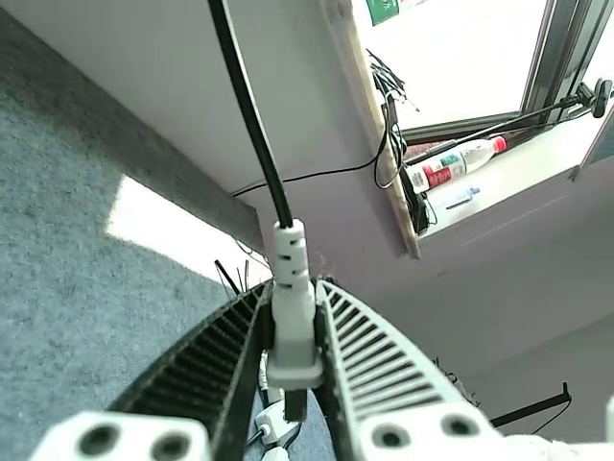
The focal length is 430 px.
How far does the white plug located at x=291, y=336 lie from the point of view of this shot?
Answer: The white plug located at x=291, y=336 sits about 11.8cm away.
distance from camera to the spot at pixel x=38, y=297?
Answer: Depth: 26.4cm.
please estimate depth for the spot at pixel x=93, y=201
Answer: It's about 35.1cm away.
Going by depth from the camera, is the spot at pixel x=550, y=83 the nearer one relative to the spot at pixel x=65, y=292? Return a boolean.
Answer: False
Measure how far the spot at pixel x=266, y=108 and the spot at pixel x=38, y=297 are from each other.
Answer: Approximately 32.4cm.
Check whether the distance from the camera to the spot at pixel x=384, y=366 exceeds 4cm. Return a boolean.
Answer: True
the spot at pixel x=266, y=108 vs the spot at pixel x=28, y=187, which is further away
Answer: The spot at pixel x=266, y=108 lies farther out.
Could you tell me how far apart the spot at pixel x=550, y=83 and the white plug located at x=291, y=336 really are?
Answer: It comes to 90.3cm.
